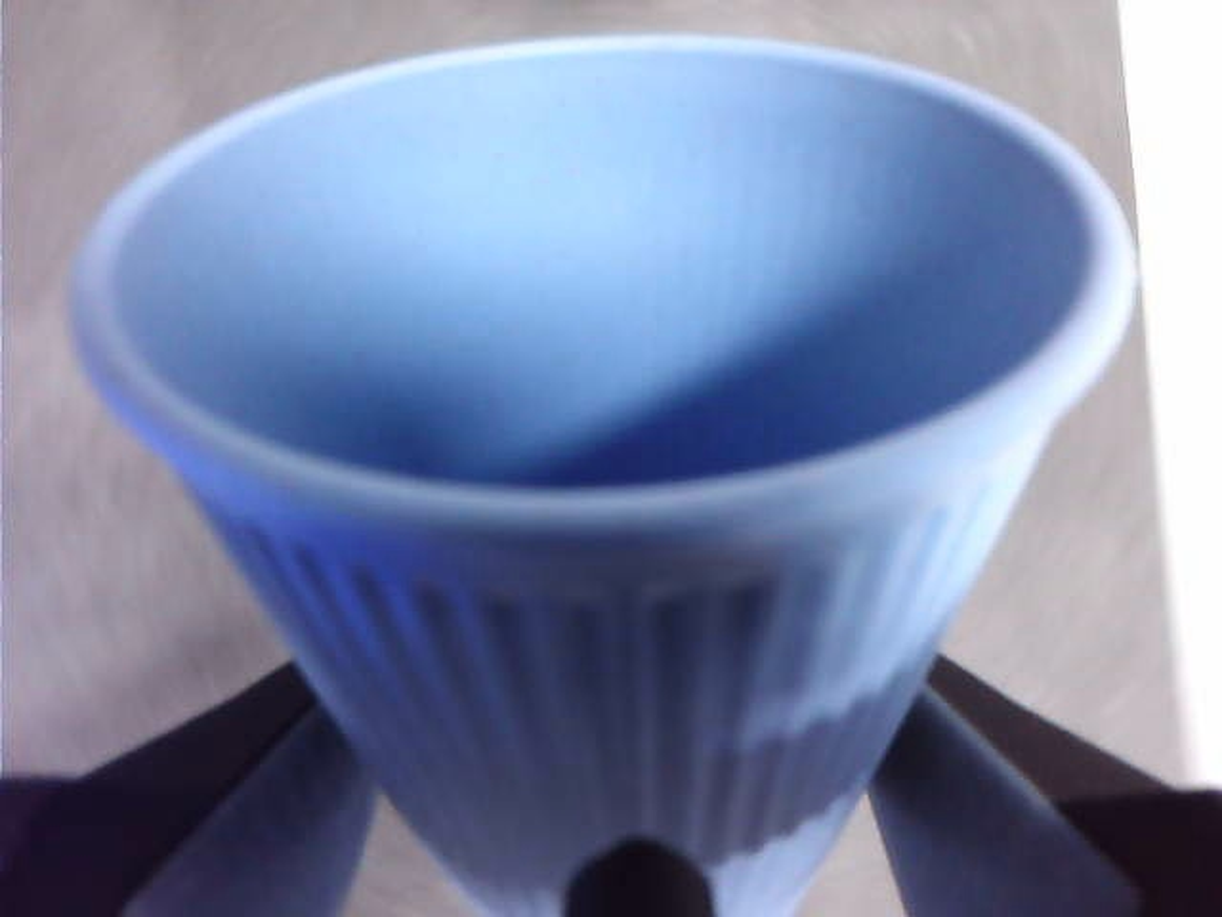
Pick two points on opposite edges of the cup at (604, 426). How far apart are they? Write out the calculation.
True span: about 8.1 cm
Edge pixels: (152, 168), (946, 622)
Span in the image = sqrt((946 - 152)^2 + (622 - 168)^2) = 915 px
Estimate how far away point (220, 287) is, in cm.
8.4
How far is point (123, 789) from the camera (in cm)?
6.6
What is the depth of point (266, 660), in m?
0.198
